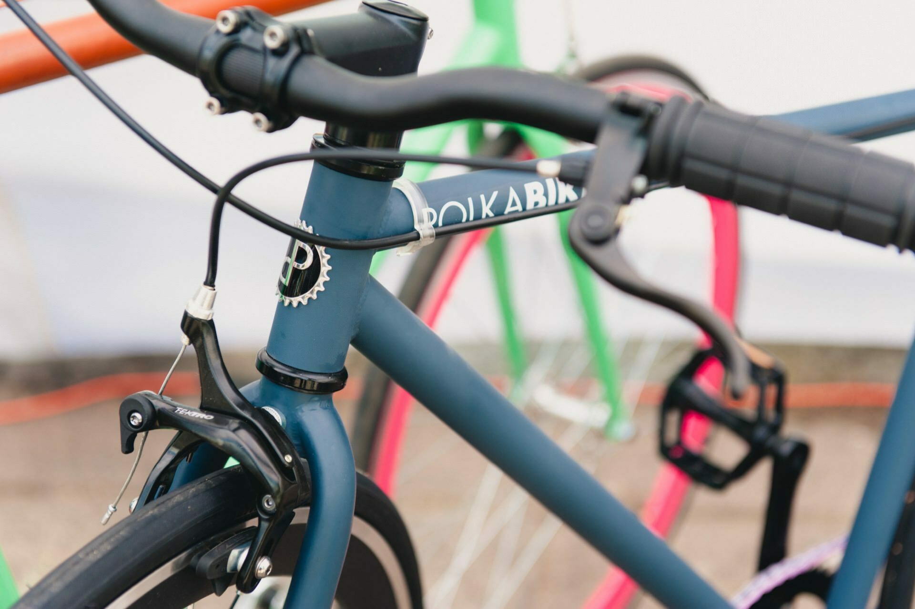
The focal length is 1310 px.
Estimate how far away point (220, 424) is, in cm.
58.1
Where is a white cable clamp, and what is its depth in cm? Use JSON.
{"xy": [417, 216], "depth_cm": 63.6}
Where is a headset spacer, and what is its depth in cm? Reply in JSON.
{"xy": [299, 376], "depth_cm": 60.9}
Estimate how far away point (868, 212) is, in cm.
47.1
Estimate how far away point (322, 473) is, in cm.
60.6
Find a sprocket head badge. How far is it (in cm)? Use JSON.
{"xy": [303, 271], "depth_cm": 60.3}
